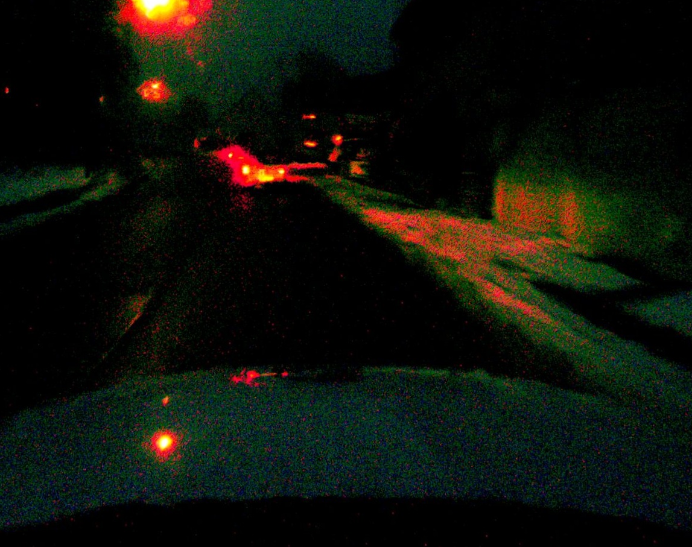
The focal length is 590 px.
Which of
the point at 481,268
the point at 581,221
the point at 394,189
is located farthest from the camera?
the point at 394,189

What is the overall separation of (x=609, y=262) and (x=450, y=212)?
5.47 m

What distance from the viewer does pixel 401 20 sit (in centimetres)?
2143

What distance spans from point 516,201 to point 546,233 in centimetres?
173

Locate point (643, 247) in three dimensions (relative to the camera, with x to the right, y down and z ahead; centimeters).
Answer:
(356, -32, 736)

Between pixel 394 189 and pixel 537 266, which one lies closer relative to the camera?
pixel 537 266

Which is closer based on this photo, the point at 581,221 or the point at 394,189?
the point at 581,221

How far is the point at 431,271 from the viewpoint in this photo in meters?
7.15

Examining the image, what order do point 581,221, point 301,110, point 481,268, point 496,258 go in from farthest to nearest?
point 301,110 > point 581,221 > point 496,258 > point 481,268

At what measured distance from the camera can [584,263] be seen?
24.4ft

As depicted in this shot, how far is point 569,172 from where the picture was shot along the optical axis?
28.7 feet

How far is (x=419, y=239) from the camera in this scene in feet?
30.3

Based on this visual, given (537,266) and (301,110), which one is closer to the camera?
(537,266)

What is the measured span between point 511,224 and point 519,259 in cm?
296

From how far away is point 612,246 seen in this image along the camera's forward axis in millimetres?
8049

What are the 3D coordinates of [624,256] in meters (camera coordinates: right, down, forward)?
(3.52, -0.24, 7.75)

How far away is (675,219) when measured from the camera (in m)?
6.76

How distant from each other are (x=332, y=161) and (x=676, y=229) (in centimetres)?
2335

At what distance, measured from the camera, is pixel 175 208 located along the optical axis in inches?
566

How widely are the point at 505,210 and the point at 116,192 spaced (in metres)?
12.4

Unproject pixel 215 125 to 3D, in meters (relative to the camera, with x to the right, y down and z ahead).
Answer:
(-16.16, -17.73, 70.04)

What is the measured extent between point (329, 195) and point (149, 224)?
658 cm

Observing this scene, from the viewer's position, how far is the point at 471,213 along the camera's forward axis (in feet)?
38.5
